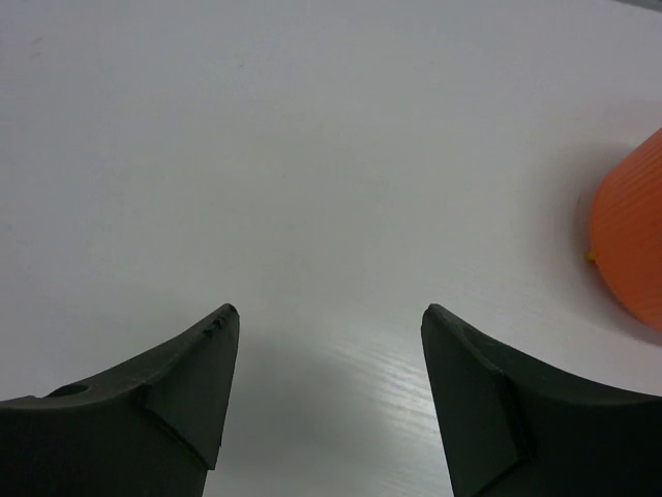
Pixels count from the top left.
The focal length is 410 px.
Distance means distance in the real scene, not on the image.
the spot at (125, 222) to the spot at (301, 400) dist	18 centimetres
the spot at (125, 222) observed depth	30 centimetres
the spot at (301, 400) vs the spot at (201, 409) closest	the spot at (201, 409)
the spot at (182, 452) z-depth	9 centimetres
